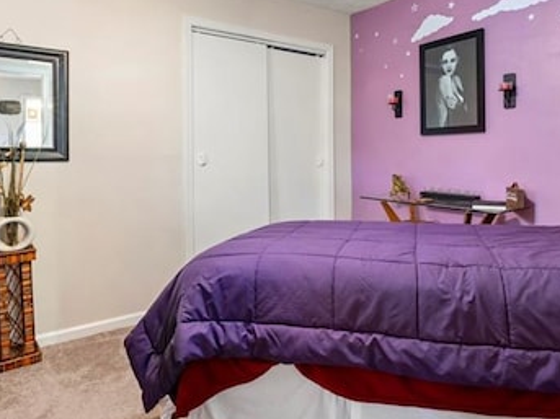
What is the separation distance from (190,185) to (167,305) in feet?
5.33

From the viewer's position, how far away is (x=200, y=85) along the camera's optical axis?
3132 millimetres

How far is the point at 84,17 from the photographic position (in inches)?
104

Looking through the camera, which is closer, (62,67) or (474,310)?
(474,310)

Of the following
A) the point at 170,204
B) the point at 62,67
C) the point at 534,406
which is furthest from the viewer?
the point at 170,204

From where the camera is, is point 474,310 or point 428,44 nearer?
point 474,310

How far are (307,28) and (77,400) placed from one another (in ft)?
9.81

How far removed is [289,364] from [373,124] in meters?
2.64

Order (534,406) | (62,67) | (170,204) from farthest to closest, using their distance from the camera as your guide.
(170,204)
(62,67)
(534,406)

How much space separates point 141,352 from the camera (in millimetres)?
1666

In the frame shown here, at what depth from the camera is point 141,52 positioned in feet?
9.35

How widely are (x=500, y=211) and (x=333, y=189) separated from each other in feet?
5.49

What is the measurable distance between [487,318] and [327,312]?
48 centimetres

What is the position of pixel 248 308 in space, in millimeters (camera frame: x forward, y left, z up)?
(1486, 90, -318)

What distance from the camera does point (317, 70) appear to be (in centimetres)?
370

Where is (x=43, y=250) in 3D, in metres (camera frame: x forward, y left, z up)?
(2.73, 1.36, -0.21)

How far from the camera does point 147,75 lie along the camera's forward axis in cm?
289

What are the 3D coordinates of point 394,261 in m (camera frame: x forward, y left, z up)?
(1.39, -0.39, -0.17)

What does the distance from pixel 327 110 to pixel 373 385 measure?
2.81m

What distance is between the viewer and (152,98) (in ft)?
9.64

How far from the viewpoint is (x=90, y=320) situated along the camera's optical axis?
9.58 feet

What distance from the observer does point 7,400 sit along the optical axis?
2.19m

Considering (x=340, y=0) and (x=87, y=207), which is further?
(x=340, y=0)
